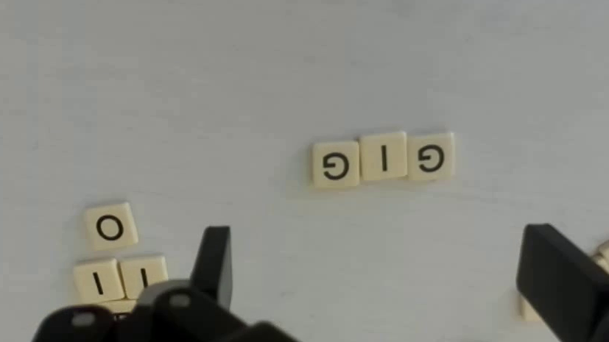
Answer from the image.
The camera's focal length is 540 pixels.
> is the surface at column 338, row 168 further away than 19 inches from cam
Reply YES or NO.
NO
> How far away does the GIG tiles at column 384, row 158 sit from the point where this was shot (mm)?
220 millimetres from the camera.
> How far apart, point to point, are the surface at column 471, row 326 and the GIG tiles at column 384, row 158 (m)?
Straight line: 0.095 metres.
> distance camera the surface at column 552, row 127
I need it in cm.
Depth: 22.3 centimetres.
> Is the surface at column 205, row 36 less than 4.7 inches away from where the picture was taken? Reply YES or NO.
NO
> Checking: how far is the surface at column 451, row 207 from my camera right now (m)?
Roughly 0.231 metres from the viewpoint.
